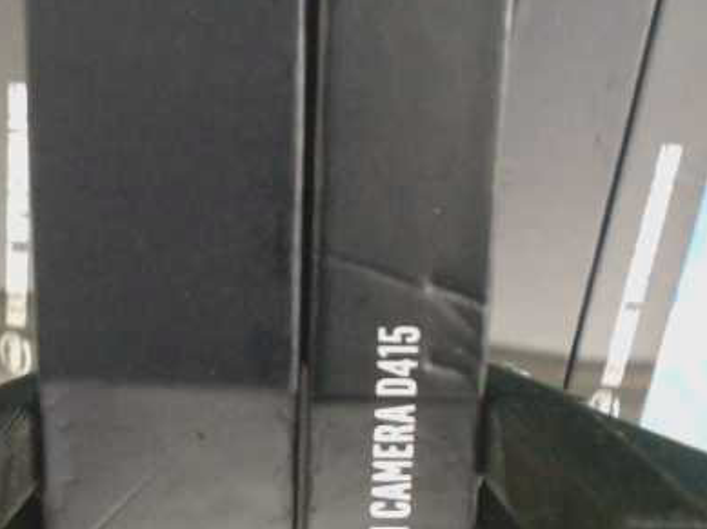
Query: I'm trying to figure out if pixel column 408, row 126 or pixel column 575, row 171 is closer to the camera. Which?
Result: pixel column 408, row 126
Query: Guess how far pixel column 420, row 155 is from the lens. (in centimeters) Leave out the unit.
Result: 11.8
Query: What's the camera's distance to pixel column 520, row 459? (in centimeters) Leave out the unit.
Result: 12.1
